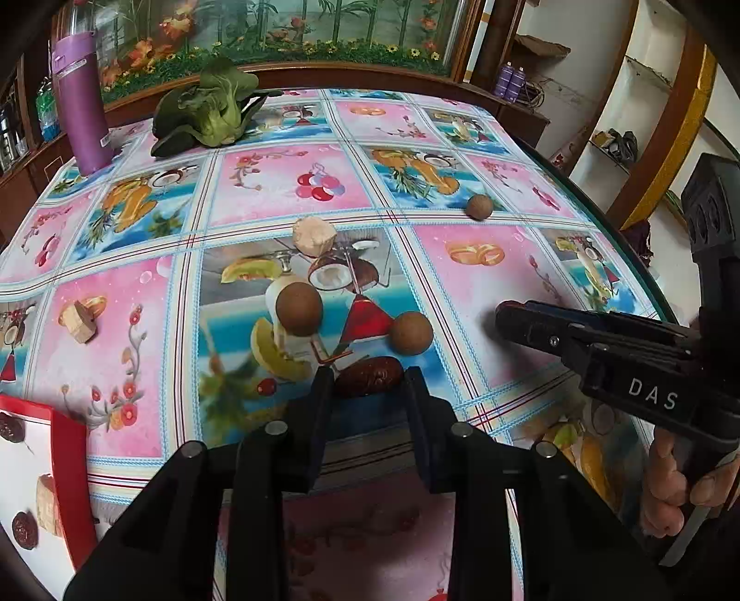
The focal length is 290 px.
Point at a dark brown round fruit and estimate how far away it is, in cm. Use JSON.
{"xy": [299, 307], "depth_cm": 12.7}
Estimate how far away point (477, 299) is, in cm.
17.2
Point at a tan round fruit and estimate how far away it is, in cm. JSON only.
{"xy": [479, 207], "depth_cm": 21.0}
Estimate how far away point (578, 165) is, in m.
0.88
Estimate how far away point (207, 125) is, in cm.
21.7
